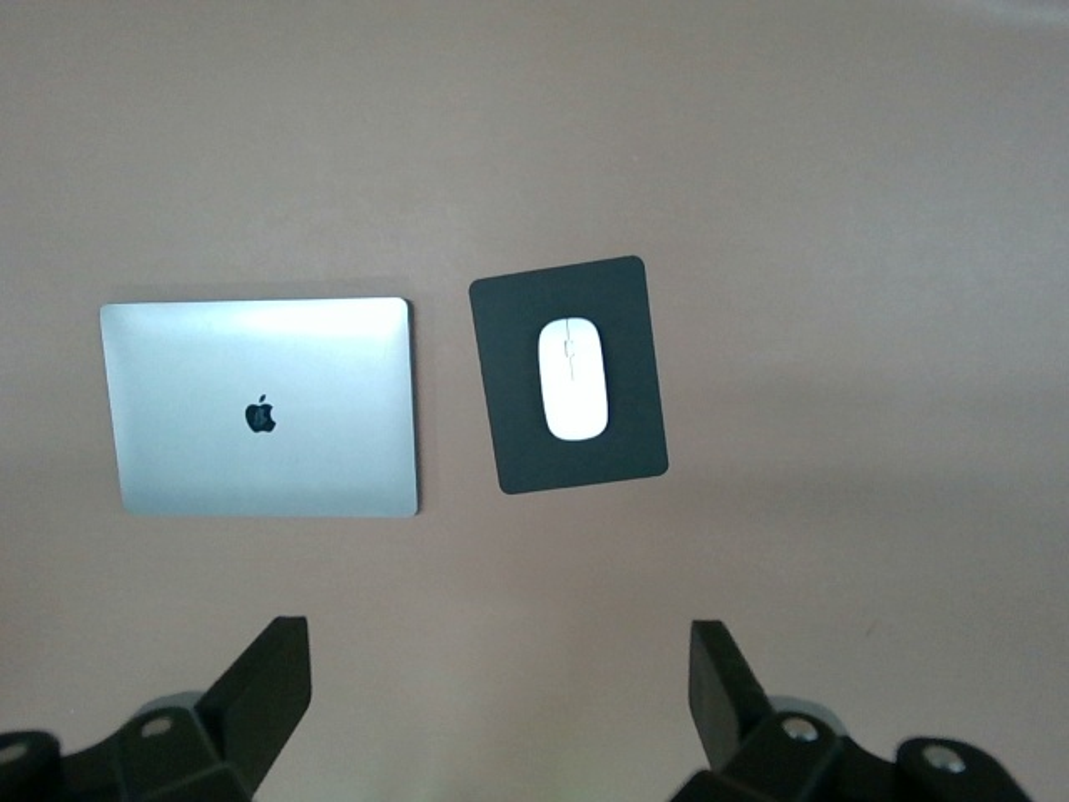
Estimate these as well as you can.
Prompt: Could a hand that only just wraps around the white mouse manage to wrap around the silver laptop?
Response: No.

Prompt: If the arm adds an item to the left end of the row formed by the white mouse and the silver laptop, which one does it go next to, the silver laptop or the white mouse?
Response: The silver laptop.

Prompt: If this image were projected onto a thin screen and watched from behind the screen, would the white mouse appear to the right or left of the silver laptop?
Response: Left.

